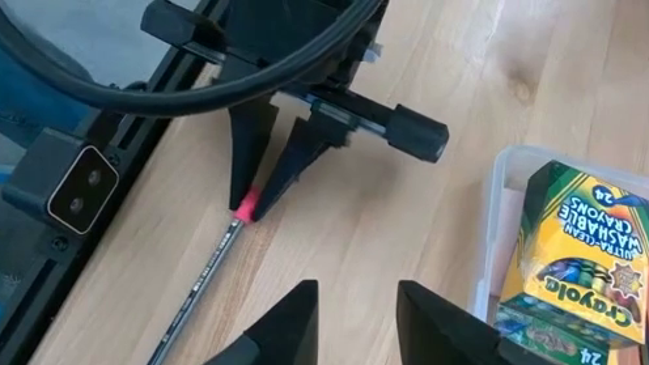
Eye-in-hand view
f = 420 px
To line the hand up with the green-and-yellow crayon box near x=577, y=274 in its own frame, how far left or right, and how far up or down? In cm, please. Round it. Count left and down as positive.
-14, 5
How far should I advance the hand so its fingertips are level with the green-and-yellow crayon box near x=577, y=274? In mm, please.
124
